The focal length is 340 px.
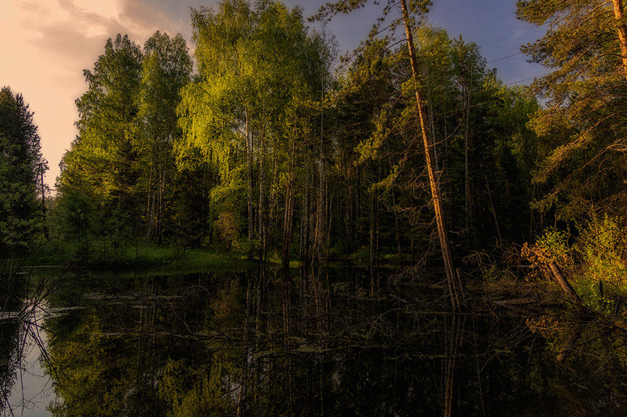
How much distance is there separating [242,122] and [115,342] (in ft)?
47.9

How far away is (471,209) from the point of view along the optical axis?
2089cm

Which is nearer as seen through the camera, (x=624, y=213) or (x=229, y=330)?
(x=229, y=330)

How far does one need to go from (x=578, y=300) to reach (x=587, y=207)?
5651 mm

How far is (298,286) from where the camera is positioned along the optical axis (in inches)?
495

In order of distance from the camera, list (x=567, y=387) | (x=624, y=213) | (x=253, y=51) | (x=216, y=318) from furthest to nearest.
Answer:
(x=253, y=51) → (x=624, y=213) → (x=216, y=318) → (x=567, y=387)

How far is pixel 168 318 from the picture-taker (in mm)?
7602

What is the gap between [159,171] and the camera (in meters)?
25.3

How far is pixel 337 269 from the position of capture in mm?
19078

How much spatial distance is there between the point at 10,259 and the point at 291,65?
1427cm

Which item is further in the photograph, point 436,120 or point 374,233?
point 374,233

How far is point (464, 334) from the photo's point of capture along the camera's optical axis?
6.70 meters

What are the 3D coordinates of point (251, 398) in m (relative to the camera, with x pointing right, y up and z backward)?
(-0.69, -2.08, -3.89)

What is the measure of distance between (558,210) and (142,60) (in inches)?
1133

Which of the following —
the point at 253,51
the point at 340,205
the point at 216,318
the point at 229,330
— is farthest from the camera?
the point at 340,205

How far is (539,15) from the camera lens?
9.34m

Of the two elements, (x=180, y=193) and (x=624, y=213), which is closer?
(x=624, y=213)

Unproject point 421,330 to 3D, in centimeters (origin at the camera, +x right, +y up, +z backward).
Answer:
(214, -239, -680)

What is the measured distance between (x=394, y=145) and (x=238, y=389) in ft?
64.1

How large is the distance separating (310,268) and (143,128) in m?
15.6

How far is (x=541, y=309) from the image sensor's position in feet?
27.8

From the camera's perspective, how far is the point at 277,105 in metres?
18.1

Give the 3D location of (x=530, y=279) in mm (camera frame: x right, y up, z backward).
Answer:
(6048, -1959, -9431)
